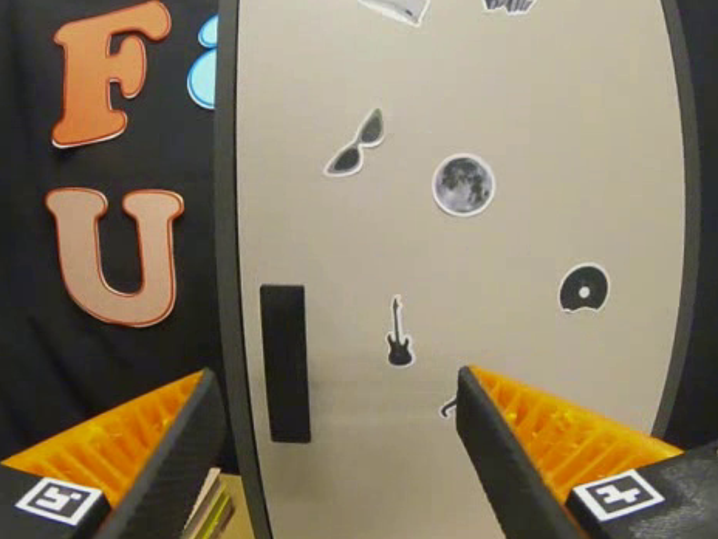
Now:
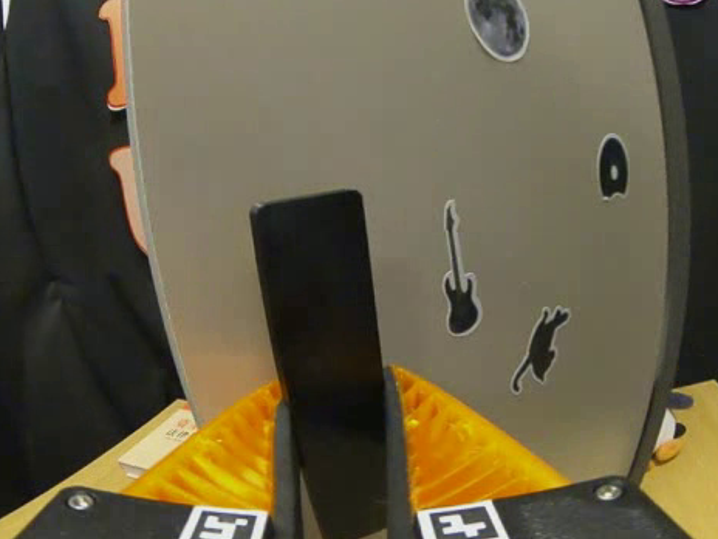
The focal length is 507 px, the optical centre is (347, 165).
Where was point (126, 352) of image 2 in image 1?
[48, 401]
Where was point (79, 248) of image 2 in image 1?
[2, 286]
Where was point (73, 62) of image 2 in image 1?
[18, 86]
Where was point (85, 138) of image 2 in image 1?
[22, 172]
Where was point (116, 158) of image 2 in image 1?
[54, 200]
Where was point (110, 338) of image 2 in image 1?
[29, 381]
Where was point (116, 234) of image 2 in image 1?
[45, 279]
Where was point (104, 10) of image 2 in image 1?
[61, 34]
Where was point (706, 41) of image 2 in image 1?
hidden
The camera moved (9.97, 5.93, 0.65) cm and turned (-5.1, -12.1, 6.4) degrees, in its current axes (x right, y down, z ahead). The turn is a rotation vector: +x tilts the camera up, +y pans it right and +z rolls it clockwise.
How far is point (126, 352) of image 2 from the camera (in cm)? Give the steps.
Match in image 1: (48, 401)
Lens distortion: too large to triangulate
Depth by eye ≈ 95.0 cm
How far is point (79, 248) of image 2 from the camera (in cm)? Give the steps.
Match in image 1: (2, 286)
Lens distortion: too large to triangulate
Depth by eye ≈ 96.6 cm
